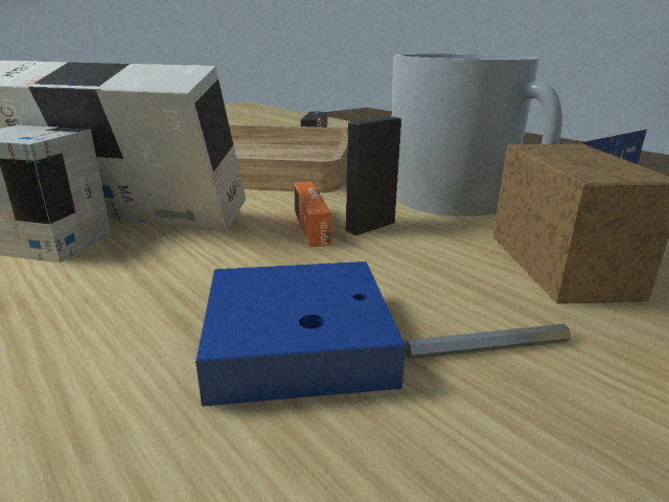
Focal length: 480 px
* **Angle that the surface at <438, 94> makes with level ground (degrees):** 89°
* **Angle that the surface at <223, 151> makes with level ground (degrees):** 90°
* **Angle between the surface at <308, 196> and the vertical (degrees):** 89°
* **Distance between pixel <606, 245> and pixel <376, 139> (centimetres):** 13 cm
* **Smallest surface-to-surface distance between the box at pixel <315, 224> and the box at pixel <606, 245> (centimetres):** 10 cm
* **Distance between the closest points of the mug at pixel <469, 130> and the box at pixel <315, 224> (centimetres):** 6 cm
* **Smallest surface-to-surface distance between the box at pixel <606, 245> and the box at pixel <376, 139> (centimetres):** 6 cm
